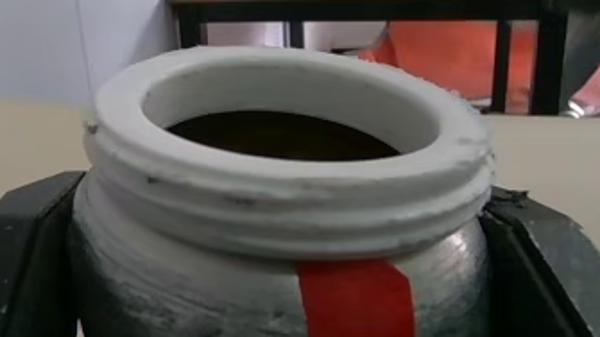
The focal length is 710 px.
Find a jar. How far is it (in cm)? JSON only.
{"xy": [287, 312], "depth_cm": 6.4}
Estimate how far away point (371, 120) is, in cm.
8.6
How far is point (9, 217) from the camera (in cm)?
7.8
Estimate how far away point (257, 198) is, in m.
0.062
